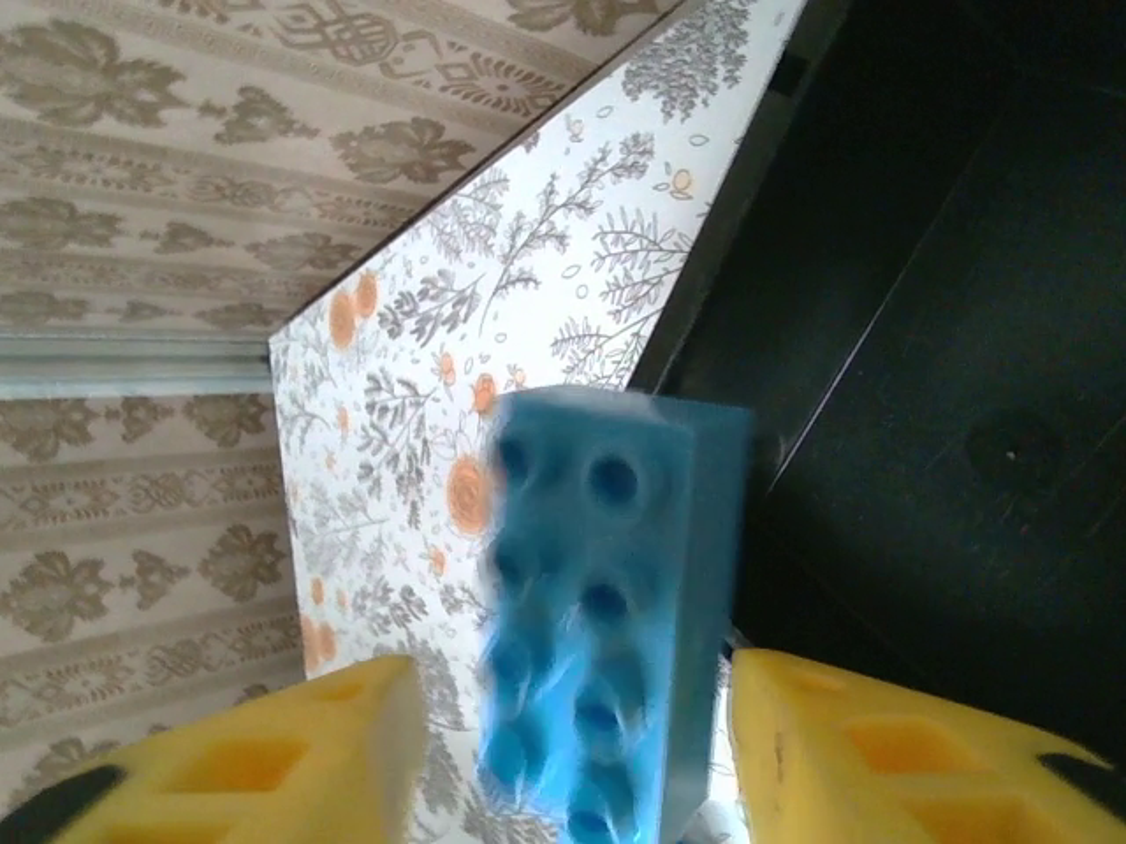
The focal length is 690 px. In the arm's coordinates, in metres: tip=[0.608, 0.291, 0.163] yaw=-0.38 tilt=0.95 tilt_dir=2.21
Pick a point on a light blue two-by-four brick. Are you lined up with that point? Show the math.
Light blue two-by-four brick: pixel (611, 558)
Going straight down, the gripper lands at: (576, 683)
Offset right in the image ≈ 0.013 m
Offset up in the image ≈ 0.019 m
Image right, in the arm's axes = (cos(yaw), sin(yaw)) = (cos(-0.38), sin(-0.38)) = (0.929, -0.371)
Image up, in the arm's axes = (-sin(yaw), cos(yaw)) = (0.371, 0.929)
Move = offset right · image right + offset up · image up = 0.013 · (0.929, -0.371) + 0.019 · (0.371, 0.929) = (0.019, 0.013) m
Goal = tip + move = (0.608, 0.291) + (0.019, 0.013) = (0.627, 0.304) m
Distance to move = √(0.019² + 0.013²) = 0.023 m
Lined up (within 0.02 m)? 0.023 ≥ 0.02, so no
